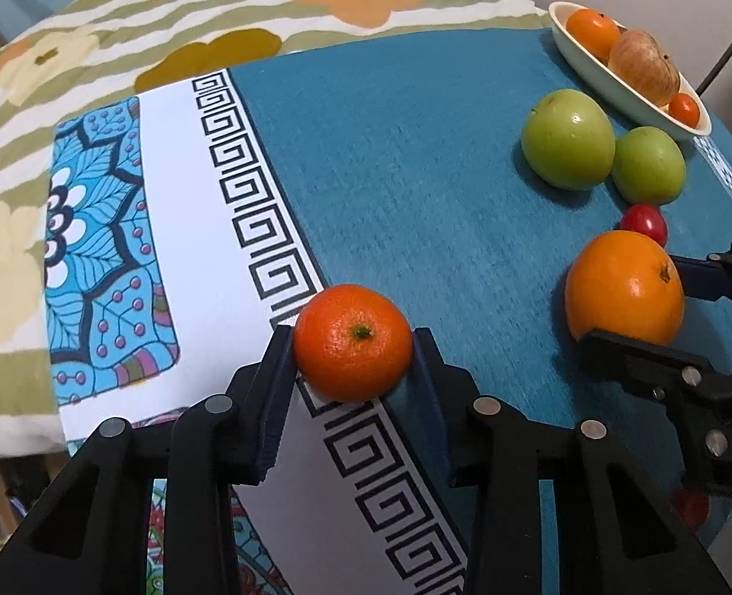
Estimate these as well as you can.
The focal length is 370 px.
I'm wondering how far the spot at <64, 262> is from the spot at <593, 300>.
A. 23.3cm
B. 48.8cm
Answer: A. 23.3cm
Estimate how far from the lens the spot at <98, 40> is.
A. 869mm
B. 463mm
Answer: B. 463mm
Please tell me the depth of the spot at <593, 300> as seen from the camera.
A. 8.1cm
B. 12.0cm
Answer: B. 12.0cm
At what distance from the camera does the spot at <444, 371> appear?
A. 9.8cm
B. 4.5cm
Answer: A. 9.8cm
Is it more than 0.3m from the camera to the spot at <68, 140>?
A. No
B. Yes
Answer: A. No
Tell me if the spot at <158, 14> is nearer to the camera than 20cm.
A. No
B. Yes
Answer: A. No
